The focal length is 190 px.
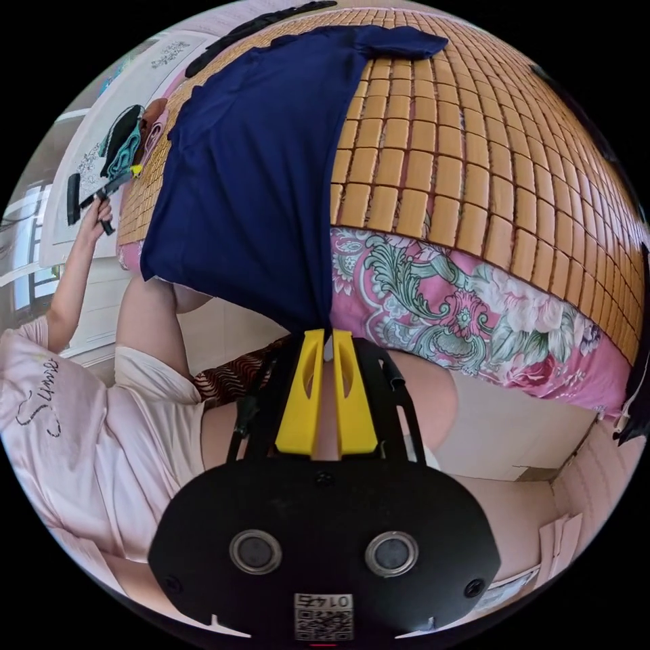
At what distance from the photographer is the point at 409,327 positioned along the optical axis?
16.6cm

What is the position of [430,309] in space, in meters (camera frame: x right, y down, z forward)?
(0.097, -0.018, 0.152)

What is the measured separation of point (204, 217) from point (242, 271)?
11.7 centimetres

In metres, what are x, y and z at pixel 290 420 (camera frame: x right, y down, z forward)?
(-0.012, 0.034, 0.066)

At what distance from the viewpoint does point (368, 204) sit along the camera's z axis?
14.3cm

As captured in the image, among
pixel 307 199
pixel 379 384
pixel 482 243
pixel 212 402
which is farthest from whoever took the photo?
pixel 212 402

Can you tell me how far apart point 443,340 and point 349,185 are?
6.71 inches

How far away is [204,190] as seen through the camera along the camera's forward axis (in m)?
0.205

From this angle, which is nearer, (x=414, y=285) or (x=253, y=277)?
(x=414, y=285)

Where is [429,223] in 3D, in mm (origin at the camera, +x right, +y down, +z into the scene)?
(89, -87, 127)

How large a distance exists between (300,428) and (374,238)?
0.515 feet

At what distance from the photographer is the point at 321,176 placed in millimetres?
152

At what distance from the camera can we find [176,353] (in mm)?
411

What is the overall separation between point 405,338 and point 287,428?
0.148m

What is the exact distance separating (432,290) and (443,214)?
66 millimetres

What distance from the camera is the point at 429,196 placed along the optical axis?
12.0cm

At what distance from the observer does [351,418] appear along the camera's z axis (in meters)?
0.067

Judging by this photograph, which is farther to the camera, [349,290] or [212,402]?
[212,402]

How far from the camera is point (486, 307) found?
0.128 m

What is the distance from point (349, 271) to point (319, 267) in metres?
0.031

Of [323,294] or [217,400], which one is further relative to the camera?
[217,400]

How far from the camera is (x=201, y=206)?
21.5cm

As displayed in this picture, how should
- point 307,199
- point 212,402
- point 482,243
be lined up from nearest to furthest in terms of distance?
point 482,243
point 307,199
point 212,402
